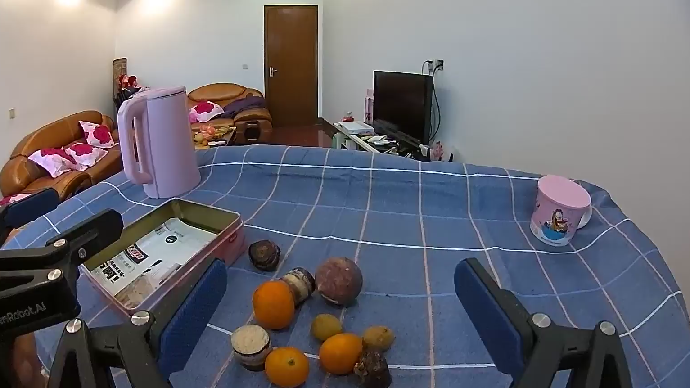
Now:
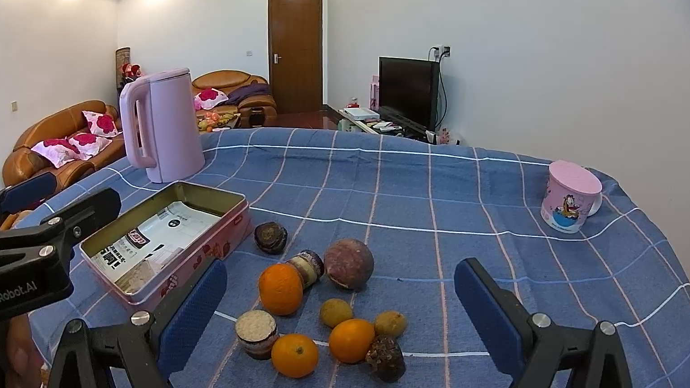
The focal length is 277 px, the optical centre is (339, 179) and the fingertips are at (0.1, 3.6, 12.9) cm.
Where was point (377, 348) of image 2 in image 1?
[364, 361]
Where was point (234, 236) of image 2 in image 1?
[229, 253]
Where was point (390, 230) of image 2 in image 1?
[380, 247]
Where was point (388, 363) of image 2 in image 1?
[375, 374]
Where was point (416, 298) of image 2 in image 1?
[404, 313]
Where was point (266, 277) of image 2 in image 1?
[260, 293]
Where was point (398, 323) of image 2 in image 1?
[385, 337]
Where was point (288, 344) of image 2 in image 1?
[281, 356]
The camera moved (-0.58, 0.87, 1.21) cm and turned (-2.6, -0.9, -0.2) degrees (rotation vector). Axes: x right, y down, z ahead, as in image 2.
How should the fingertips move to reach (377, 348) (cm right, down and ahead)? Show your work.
In image 1: (364, 361)
Lens distortion: too large to triangulate
Estimated depth: about 17.1 cm
Right of the camera: about 2.8 cm
Down from the camera: about 12.2 cm
Offset = (right, down, depth) - fingertips = (2.8, 12.2, 17.1) - (0.1, 3.6, 12.9) = (2.7, 8.6, 4.2) cm
Would the fingertips close on that exact spot? no
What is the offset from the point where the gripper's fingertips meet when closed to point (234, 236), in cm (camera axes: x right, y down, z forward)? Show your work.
In image 1: (229, 253)
Lens distortion: small
Without the rotation = (229, 253) rotated by (2.6, 0.9, 0.2) degrees = (235, 239)
Shift in y = 239 - 236 = 3 px, too small to triangulate
Estimated depth: about 31.2 cm
Right of the camera: about -12.6 cm
Down from the camera: about 6.9 cm
Offset = (right, down, depth) - fingertips = (-12.6, 6.9, 31.2) - (0.1, 3.6, 12.9) = (-12.7, 3.3, 18.3) cm
Would the fingertips close on that exact spot? no
